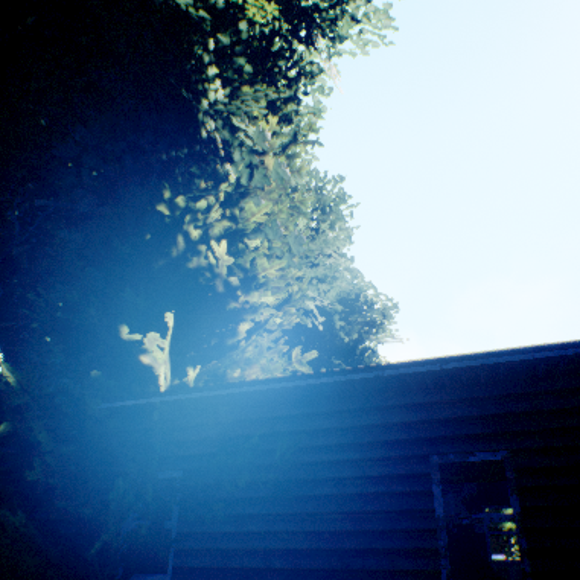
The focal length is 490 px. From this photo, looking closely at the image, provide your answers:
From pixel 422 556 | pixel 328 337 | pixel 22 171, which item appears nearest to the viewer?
pixel 422 556

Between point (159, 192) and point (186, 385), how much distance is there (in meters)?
4.19

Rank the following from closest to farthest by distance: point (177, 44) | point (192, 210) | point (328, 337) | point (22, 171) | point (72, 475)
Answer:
point (72, 475), point (192, 210), point (177, 44), point (22, 171), point (328, 337)

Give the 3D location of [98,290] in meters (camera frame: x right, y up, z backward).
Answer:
(-3.92, -0.03, -10.25)

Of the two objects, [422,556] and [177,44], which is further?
[177,44]

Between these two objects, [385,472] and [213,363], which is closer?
[385,472]

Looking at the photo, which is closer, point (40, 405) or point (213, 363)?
point (40, 405)

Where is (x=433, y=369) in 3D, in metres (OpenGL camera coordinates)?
(1.73, -0.97, -5.75)

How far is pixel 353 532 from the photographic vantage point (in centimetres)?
643

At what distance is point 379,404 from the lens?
707cm

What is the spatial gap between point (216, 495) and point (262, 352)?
2.27 metres

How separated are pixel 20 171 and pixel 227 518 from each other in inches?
425

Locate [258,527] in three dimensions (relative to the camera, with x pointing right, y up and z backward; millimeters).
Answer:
(-458, -3473, -6990)

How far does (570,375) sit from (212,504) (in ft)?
17.8

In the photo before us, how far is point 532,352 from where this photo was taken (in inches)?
211

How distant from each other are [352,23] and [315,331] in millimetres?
13738

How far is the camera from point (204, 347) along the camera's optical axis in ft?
31.7

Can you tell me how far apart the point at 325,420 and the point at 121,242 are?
5.34 metres

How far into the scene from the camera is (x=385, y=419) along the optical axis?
693cm

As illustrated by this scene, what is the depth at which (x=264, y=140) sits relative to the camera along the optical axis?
10.7 meters

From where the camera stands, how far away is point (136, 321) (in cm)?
954

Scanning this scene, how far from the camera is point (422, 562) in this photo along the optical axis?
594 centimetres

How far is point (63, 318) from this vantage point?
9.68m
